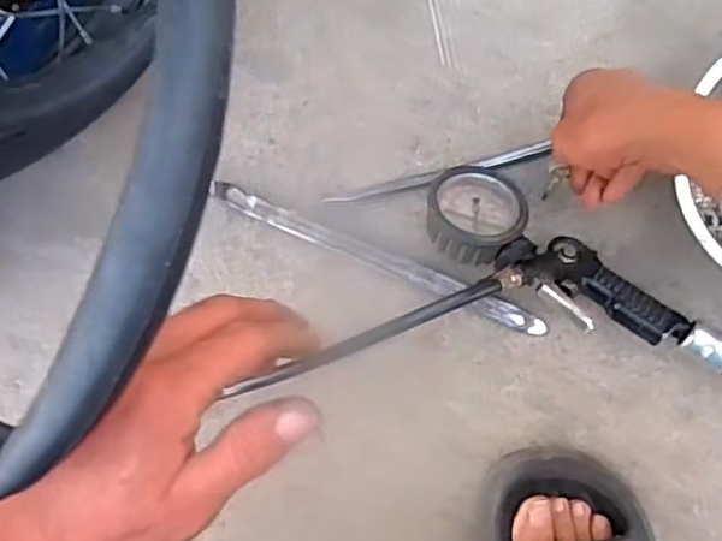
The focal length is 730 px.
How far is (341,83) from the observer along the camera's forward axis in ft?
1.971

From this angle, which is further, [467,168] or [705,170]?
[467,168]

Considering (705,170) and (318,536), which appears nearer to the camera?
(705,170)

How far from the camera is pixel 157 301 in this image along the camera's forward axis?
0.228m

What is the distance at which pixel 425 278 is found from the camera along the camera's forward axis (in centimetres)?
56.8

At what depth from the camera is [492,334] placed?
1.871 feet

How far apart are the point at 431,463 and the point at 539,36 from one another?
1.140 ft

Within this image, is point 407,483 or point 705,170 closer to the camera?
point 705,170

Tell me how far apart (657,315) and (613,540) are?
0.160 m

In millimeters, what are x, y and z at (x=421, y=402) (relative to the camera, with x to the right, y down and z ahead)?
(49, 105, 582)

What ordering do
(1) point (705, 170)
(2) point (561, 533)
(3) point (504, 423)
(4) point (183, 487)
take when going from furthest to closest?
(3) point (504, 423) → (2) point (561, 533) → (1) point (705, 170) → (4) point (183, 487)

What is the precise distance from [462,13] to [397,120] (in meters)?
0.099

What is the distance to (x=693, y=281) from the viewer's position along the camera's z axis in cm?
53.6

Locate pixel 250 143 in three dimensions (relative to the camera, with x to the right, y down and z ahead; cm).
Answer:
(-9.0, -10.4, 59.8)

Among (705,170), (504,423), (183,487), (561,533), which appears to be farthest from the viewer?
(504,423)

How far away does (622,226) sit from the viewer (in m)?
0.557

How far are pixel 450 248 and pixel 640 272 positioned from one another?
5.71 inches

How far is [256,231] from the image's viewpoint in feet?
1.952

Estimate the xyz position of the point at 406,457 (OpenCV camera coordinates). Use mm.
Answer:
(36, 149, 580)

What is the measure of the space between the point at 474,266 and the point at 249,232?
18.4 centimetres

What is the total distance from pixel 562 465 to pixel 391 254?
0.202 m

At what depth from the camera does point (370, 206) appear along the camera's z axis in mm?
585

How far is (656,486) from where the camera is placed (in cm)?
54.1
